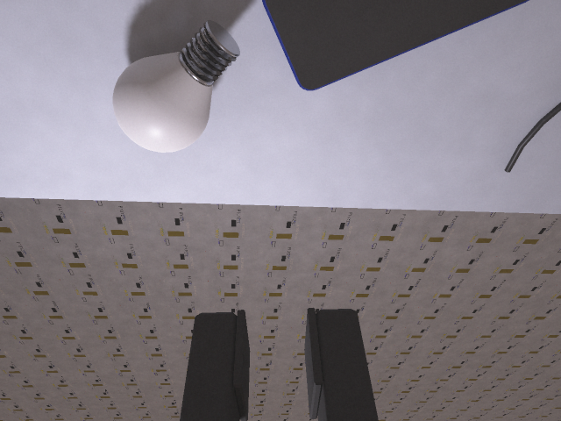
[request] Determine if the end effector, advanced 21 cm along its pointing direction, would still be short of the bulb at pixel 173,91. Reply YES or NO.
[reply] NO.
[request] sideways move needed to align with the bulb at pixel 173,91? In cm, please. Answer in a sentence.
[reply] The arm's lateral step to align the jaws with the bulb at pixel 173,91 is 5.6 cm to the left.
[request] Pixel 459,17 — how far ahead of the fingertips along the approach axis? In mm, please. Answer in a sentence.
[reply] Along where the gripper points, the separation between its tips and pixel 459,17 is 193 mm.
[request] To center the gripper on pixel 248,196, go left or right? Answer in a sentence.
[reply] Measured against the claw, pixel 248,196 lies left.
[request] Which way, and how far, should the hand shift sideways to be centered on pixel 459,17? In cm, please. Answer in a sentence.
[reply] The sideways correction needed to align the end effector with pixel 459,17 is 11.7 cm to the right.
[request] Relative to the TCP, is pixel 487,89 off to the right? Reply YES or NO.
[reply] YES.
